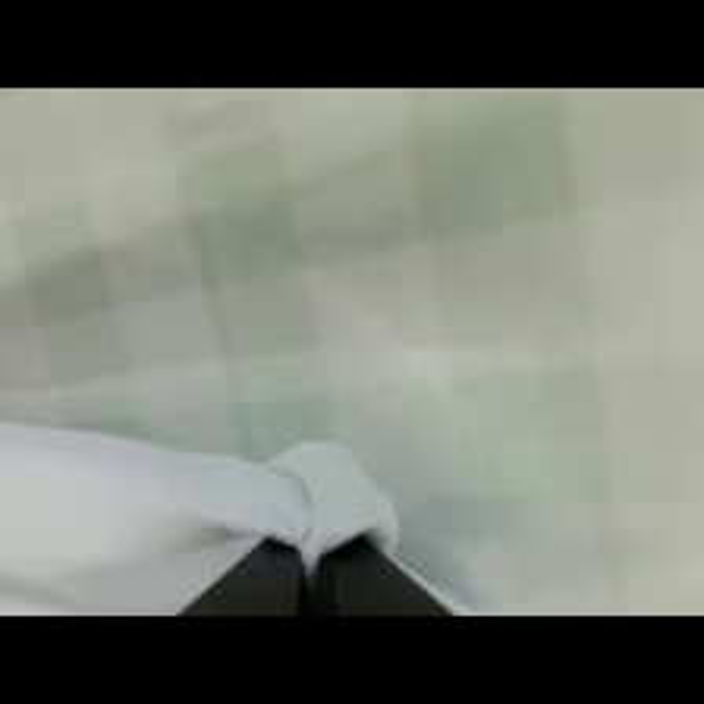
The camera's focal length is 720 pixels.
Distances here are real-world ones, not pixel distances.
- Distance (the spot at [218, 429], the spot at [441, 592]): 90 millimeters
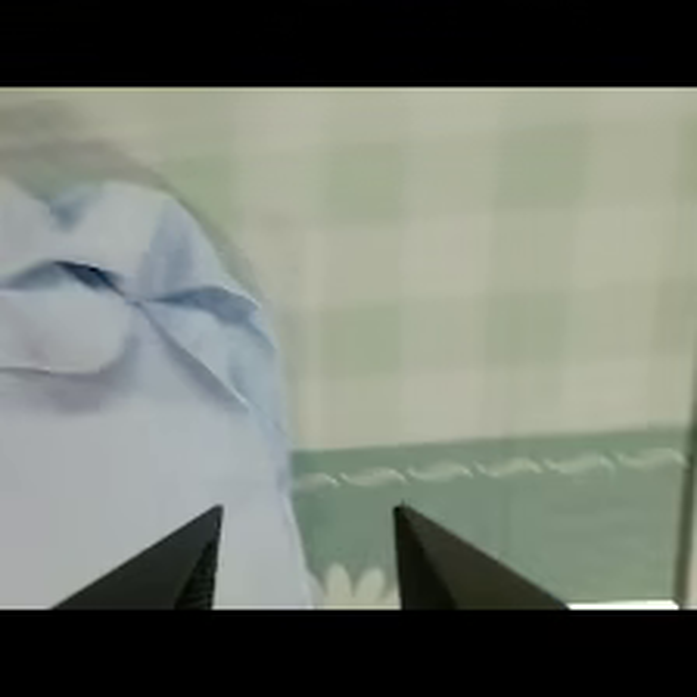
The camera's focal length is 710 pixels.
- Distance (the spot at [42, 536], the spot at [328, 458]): 171 millimeters
